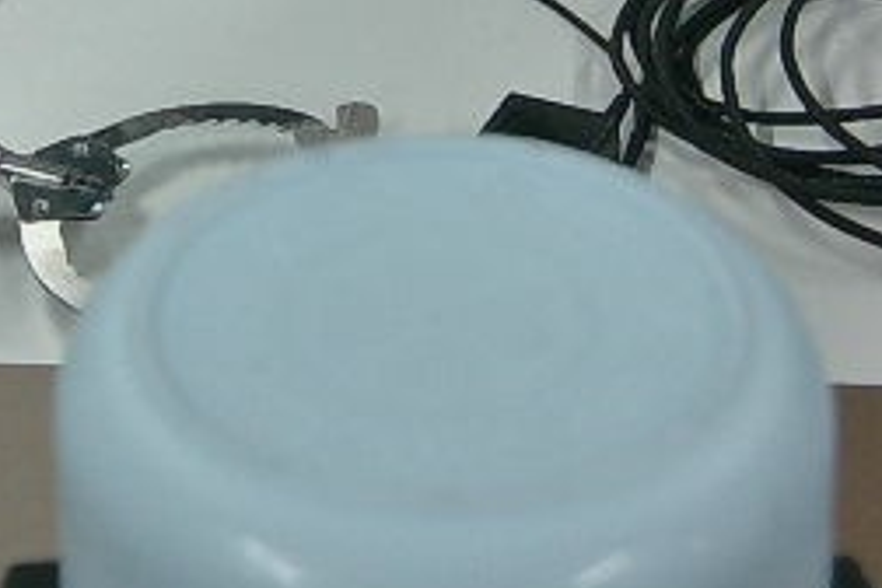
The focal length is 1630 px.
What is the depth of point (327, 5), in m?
0.731
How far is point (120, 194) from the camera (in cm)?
63.7
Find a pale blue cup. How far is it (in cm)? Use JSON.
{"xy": [442, 512], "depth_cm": 10.3}
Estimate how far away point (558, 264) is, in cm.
12.2
